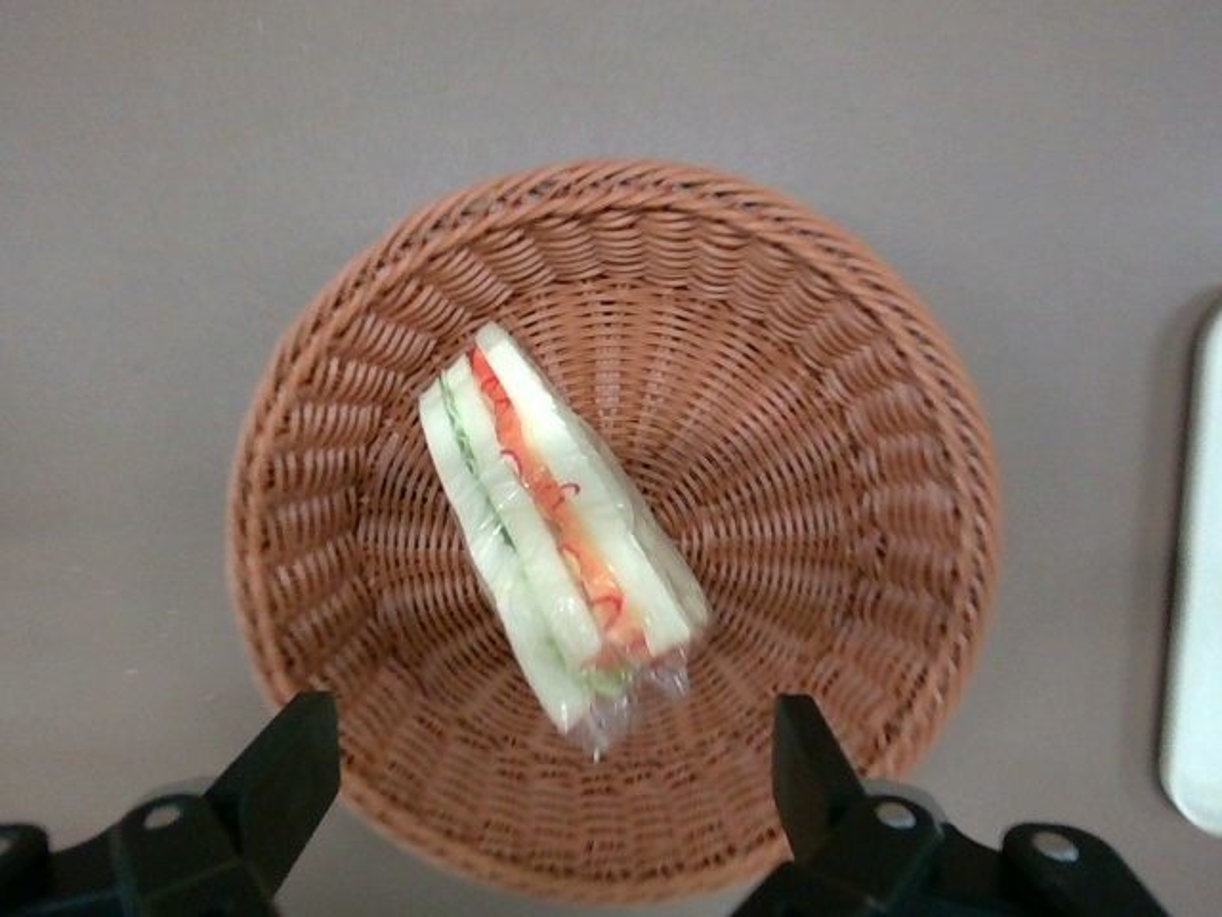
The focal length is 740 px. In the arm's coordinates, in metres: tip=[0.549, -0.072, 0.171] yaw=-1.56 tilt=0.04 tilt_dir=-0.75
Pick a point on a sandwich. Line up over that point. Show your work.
Sandwich: at (552, 533)
Spot straight below the gripper: (568, 631)
Offset right in the picture ≈ -0.005 m
Offset up in the picture ≈ 0.024 m
Picture right, in the arm's axes = (cos(yaw), sin(yaw)) = (cos(-1.56), sin(-1.56)) = (0.011, -1.000)
Picture up, in the arm's axes = (-sin(yaw), cos(yaw)) = (1.000, 0.011)
Move = offset right × picture right + offset up × picture up = -0.005 × (0.011, -1.000) + 0.024 × (1.000, 0.011) = (0.024, 0.005) m
Goal = tip + move = (0.549, -0.072) + (0.024, 0.005) = (0.573, -0.067) m
Distance to move = √(0.024² + 0.005²) = 0.025 m
Already lined up (within 0.02 m)? 0.025 ≥ 0.02, so no
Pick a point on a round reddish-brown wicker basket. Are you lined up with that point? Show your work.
Round reddish-brown wicker basket: at (839, 383)
Spot straight below the gripper: (568, 631)
Offset right in the picture ≈ 0.110 m
Offset up in the picture ≈ 0.067 m
Picture right, in the arm's axes = (cos(yaw), sin(yaw)) = (cos(-1.56), sin(-1.56)) = (0.011, -1.000)
Picture up, in the arm's axes = (-sin(yaw), cos(yaw)) = (1.000, 0.011)
Move = offset right × picture right + offset up × picture up = 0.110 × (0.011, -1.000) + 0.067 × (1.000, 0.011) = (0.068, -0.109) m
Goal = tip + move = (0.549, -0.072) + (0.068, -0.109) = (0.617, -0.181) m
Distance to move = √(0.068² + (-0.109)²) = 0.128 m
Lined up (within 0.02 m)? 0.128 ≥ 0.02, so no
